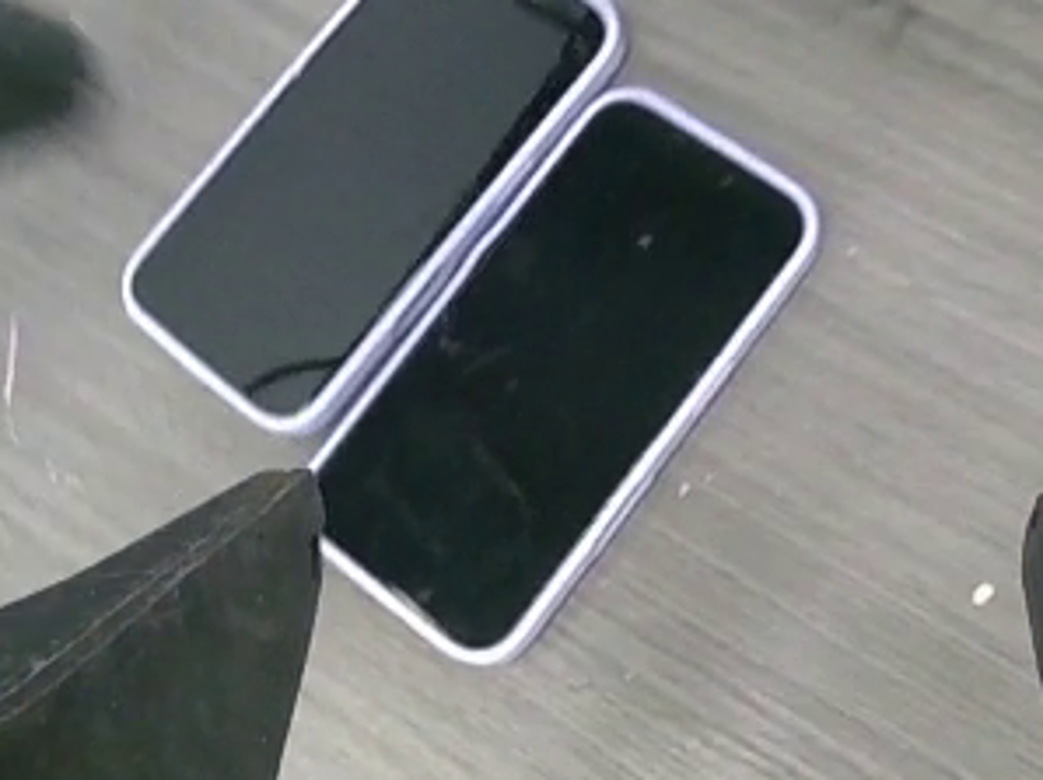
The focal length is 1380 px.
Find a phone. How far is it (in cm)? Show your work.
Pixel: (533, 400)
Edge pixels: (383, 602), (730, 141)
Size in pixels = sqrt((730 - 383)**2 + (602 - 141)**2) = 577 px
Real size ~ 15.1 cm
Distance from the camera = focal length * real size / size in pixels = 1380 * 15.1 / 577 = 36.1 cm
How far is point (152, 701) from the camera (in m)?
0.104
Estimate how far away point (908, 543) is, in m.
0.346
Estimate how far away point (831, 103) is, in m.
0.377
